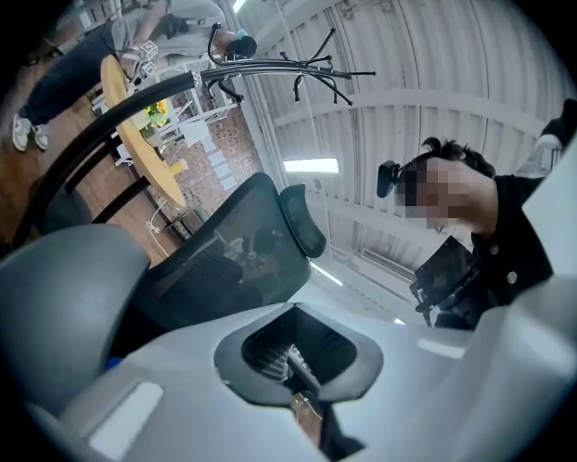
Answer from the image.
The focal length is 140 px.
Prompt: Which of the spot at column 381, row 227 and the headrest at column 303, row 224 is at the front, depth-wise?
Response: The headrest at column 303, row 224

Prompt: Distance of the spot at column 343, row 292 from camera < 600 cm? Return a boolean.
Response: True

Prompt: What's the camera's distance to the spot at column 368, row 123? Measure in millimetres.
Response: 1277 mm

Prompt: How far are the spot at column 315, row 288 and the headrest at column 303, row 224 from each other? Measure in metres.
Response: 3.802 m

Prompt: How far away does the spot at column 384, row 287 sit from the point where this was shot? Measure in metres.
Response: 2.216 m

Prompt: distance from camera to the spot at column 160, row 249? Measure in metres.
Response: 1.378 m

